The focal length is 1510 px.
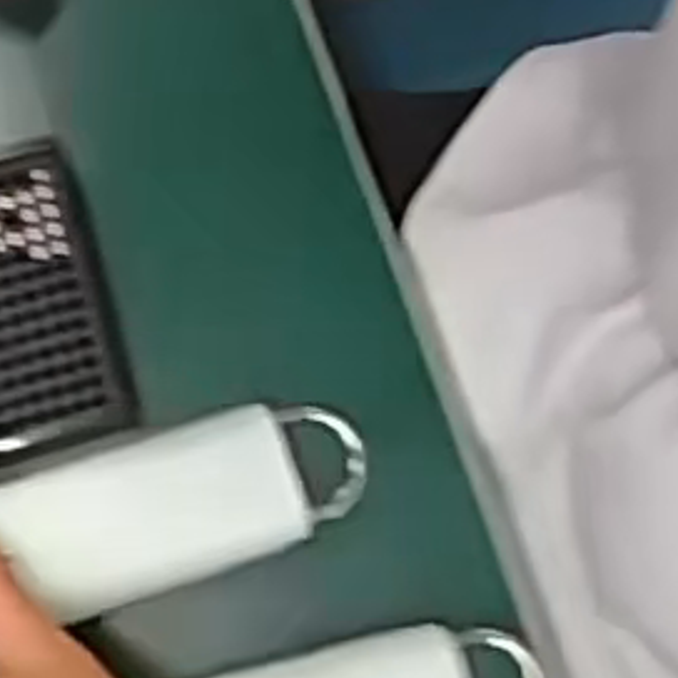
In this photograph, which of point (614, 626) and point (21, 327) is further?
point (614, 626)

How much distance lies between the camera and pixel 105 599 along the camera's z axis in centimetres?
41.6

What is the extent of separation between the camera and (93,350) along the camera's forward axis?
443 mm

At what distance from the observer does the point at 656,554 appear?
1.708ft

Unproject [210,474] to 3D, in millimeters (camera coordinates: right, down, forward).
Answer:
(-36, 38, 425)

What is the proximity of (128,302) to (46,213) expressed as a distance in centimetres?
8.5

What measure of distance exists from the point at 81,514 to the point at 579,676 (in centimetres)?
21.1

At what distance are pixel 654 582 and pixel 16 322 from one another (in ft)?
0.759

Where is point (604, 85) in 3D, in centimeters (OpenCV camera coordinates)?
(10.4, -9.9, 59.2)

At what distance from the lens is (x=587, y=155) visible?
22.15 inches

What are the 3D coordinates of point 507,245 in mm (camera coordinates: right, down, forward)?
(59, -33, 538)

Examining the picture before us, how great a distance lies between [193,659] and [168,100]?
0.648 feet

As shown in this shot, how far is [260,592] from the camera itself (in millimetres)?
454

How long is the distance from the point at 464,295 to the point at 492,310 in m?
0.011

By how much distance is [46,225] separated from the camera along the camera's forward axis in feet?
1.476

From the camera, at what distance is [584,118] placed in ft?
1.906

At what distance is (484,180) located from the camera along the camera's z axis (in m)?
0.561

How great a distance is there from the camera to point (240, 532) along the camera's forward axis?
428 millimetres

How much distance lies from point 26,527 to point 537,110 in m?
0.278
